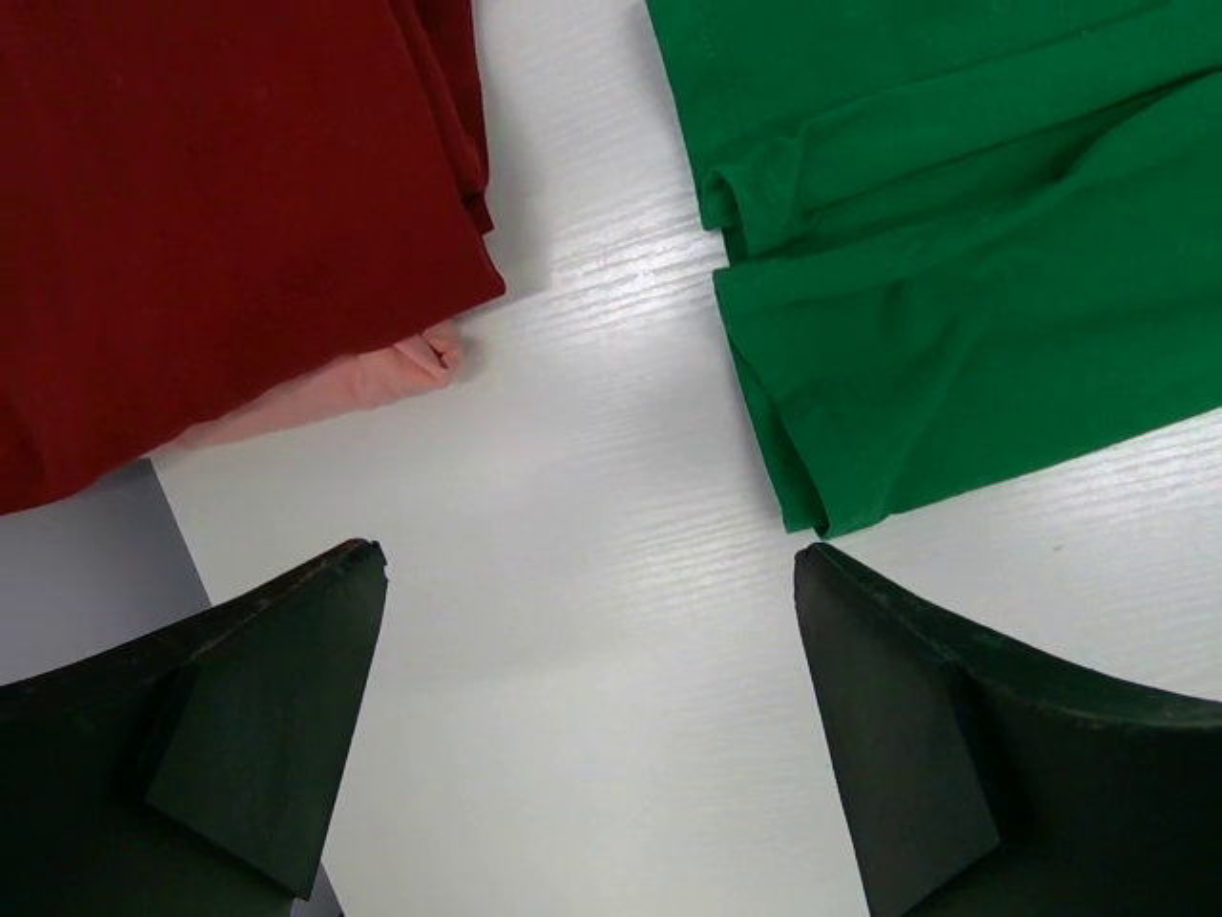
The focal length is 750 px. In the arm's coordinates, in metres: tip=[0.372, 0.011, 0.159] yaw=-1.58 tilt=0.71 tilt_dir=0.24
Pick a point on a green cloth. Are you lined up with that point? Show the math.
Green cloth: at (961, 195)
Where the gripper would land if lowered straight down: (679, 436)
Offset right in the picture ≈ 0.094 m
Offset up in the picture ≈ 0.084 m
Picture right, in the arm's axes = (cos(yaw), sin(yaw)) = (cos(-1.58), sin(-1.58)) = (-0.009, -1.000)
Picture up, in the arm's axes = (-sin(yaw), cos(yaw)) = (1.000, -0.009)
Move = offset right · picture right + offset up · picture up = 0.094 · (-0.009, -1.000) + 0.084 · (1.000, -0.009) = (0.083, -0.095) m
New position = tip + move = (0.372, 0.011) + (0.083, -0.095) = (0.455, -0.084) m
Distance to move = √(0.083² + (-0.095)²) = 0.126 m
Lined up (within 0.02 m)? 0.126 ≥ 0.02, so no
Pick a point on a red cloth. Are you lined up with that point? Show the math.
Red cloth: at (235, 180)
Where the gripper would land if lowered straight down: (679, 436)
Offset right in the picture ≈ -0.130 m
Offset up in the picture ≈ 0.089 m
Picture right, in the arm's axes = (cos(yaw), sin(yaw)) = (cos(-1.58), sin(-1.58)) = (-0.009, -1.000)
Picture up, in the arm's axes = (-sin(yaw), cos(yaw)) = (1.000, -0.009)
Move = offset right · picture right + offset up · picture up = -0.130 · (-0.009, -1.000) + 0.089 · (1.000, -0.009) = (0.090, 0.129) m
New position = tip + move = (0.372, 0.011) + (0.090, 0.129) = (0.462, 0.140) m
Distance to move = √(0.090² + 0.129²) = 0.157 m
Lined up (within 0.02 m)? 0.157 ≥ 0.02, so no
